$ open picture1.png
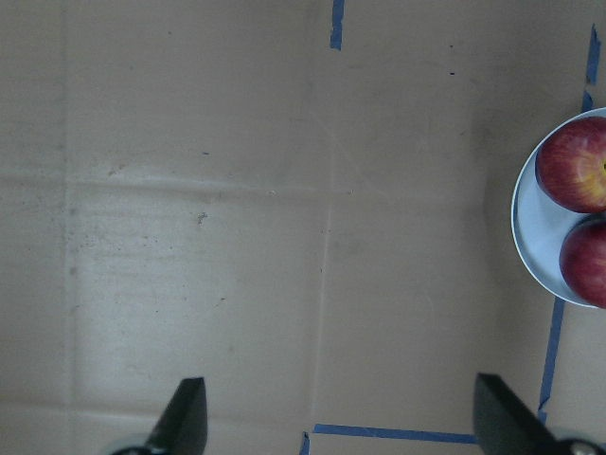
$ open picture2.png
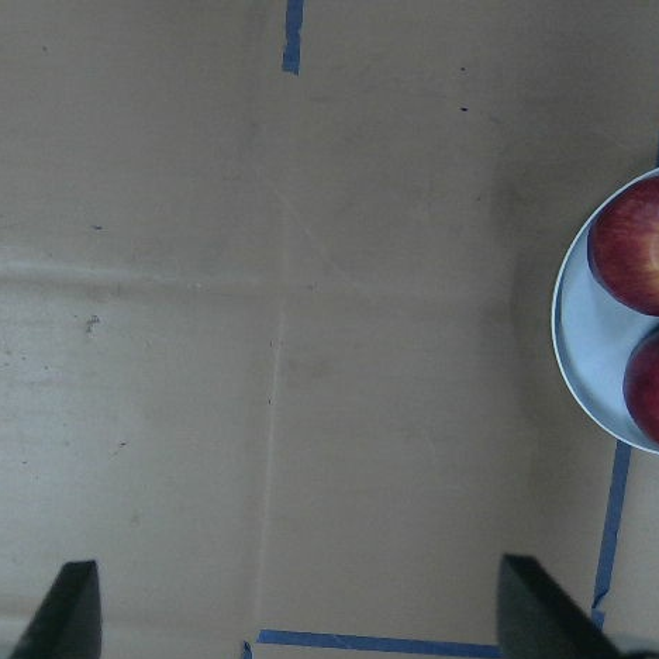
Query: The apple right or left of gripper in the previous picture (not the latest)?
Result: right
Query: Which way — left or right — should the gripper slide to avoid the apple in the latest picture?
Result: left
